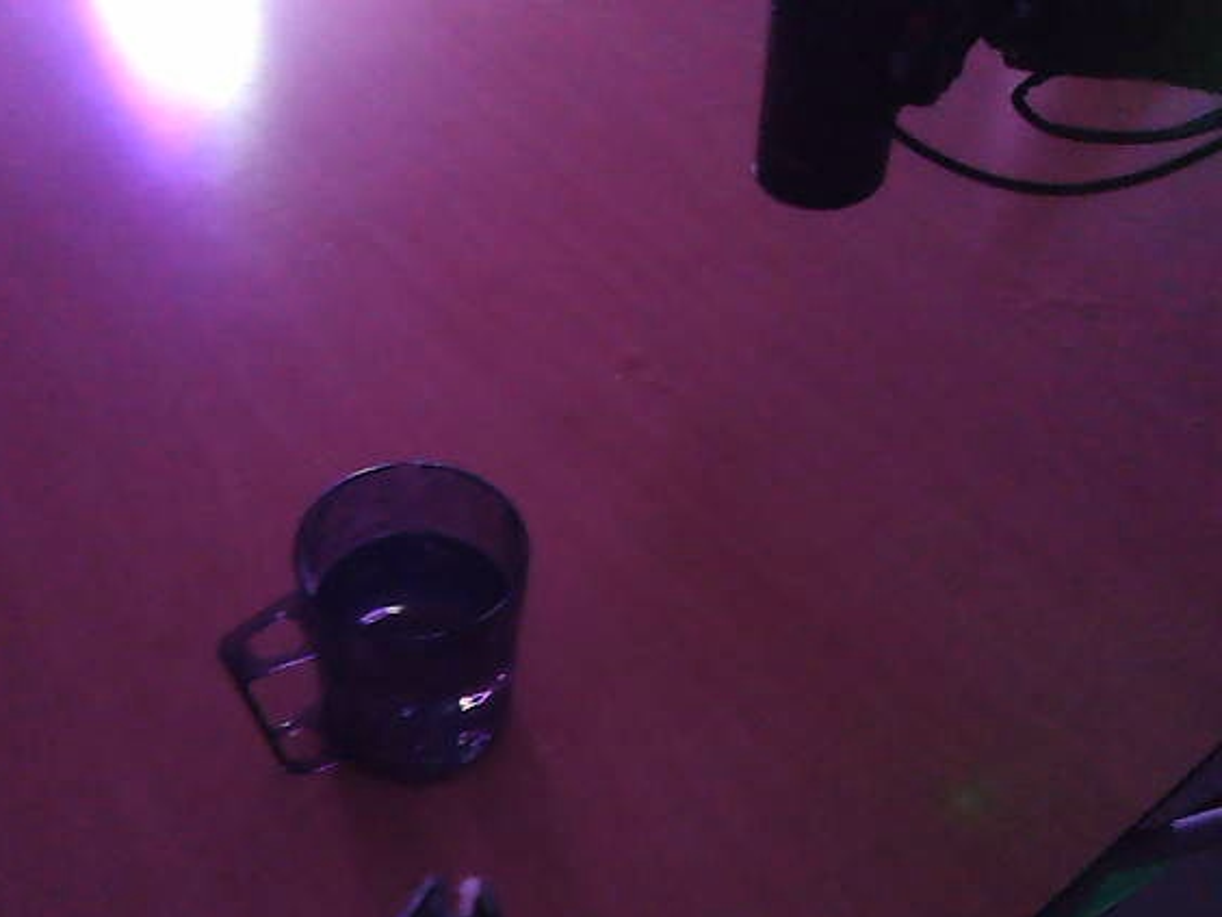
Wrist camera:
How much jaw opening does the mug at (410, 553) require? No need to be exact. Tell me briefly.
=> I'd estimate 0.08 meters.
